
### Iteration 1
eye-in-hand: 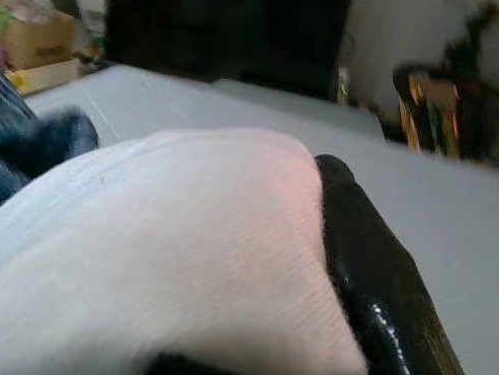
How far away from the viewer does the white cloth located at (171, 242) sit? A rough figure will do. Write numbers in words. three inches
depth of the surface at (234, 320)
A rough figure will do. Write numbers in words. three inches
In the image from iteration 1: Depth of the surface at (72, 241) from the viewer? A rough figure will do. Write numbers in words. three inches

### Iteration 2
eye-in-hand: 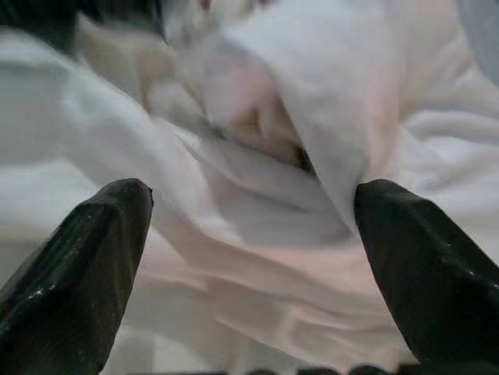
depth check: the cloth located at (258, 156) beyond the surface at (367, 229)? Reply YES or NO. YES

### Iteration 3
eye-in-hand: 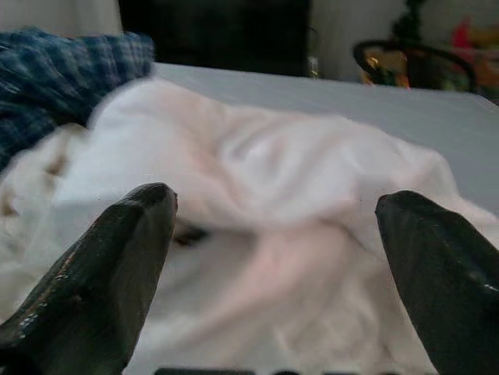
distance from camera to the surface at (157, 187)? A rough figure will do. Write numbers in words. four inches
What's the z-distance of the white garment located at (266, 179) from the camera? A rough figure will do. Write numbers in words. six inches
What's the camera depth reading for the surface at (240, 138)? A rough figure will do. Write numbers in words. eight inches

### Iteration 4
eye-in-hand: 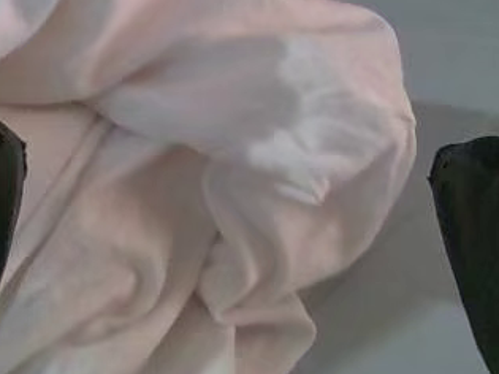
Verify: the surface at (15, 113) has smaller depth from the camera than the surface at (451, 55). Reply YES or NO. YES

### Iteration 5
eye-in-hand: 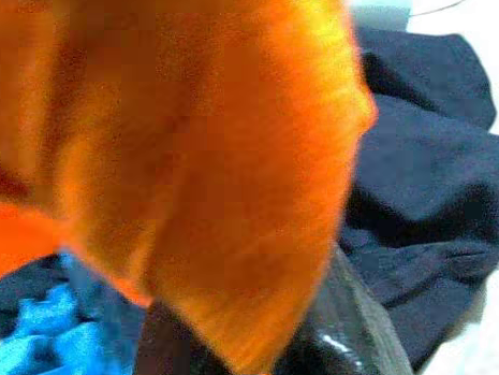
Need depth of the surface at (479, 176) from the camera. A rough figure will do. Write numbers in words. nine inches
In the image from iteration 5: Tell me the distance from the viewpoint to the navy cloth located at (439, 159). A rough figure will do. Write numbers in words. nine inches
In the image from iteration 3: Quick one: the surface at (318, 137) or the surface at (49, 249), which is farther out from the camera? the surface at (318, 137)
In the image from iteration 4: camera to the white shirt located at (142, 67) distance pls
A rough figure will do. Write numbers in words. six inches
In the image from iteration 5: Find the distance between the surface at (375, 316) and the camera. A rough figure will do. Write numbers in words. three inches
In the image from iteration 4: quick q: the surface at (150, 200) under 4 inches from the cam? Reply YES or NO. NO
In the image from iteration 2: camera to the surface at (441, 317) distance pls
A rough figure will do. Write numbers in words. three inches
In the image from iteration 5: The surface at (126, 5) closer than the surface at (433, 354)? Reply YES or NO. YES
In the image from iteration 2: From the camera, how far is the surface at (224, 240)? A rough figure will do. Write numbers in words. five inches
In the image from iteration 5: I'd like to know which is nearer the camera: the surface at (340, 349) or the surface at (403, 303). the surface at (340, 349)
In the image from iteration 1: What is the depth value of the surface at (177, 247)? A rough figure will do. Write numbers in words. three inches
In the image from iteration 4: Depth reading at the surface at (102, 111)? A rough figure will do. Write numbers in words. six inches
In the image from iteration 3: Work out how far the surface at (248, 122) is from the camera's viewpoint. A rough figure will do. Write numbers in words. eight inches
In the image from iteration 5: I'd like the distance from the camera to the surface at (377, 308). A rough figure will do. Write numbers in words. three inches
